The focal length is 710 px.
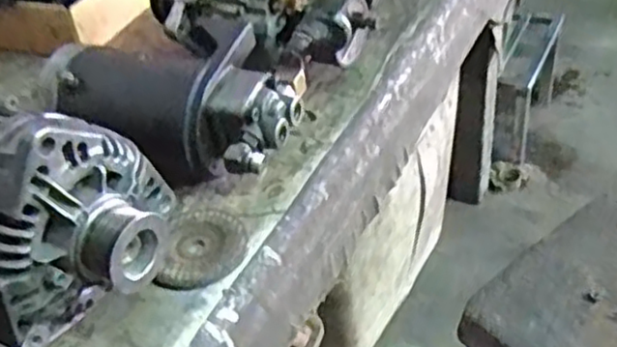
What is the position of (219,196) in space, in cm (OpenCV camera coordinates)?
(-8.7, 2.3, 69.4)

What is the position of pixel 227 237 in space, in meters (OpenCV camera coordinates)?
(-0.073, 0.058, 0.641)

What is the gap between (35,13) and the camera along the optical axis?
912 mm

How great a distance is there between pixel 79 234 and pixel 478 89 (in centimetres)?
87.8

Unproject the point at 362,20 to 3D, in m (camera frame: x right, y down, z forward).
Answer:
(0.057, -0.162, 0.766)

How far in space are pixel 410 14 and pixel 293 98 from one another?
0.34m

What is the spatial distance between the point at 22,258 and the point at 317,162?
317 mm

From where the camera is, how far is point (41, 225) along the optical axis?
0.51 meters

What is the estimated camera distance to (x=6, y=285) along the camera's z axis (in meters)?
0.50

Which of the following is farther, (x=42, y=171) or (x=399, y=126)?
(x=399, y=126)

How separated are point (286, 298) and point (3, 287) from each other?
0.813ft

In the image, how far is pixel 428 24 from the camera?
933 millimetres

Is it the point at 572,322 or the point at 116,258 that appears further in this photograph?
the point at 572,322

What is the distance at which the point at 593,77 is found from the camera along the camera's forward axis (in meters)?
1.78

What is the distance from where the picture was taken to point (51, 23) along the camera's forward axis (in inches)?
35.70

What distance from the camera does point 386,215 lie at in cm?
102.9

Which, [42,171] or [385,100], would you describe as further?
[385,100]

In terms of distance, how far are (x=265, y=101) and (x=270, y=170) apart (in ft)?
0.30

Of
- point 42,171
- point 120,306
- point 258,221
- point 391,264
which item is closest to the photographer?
point 42,171

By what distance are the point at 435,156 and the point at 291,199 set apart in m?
0.52

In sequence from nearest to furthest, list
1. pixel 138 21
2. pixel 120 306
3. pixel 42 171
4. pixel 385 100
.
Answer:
pixel 42 171, pixel 120 306, pixel 385 100, pixel 138 21

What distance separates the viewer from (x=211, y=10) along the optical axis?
77.3cm

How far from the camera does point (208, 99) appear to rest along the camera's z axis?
0.64 m
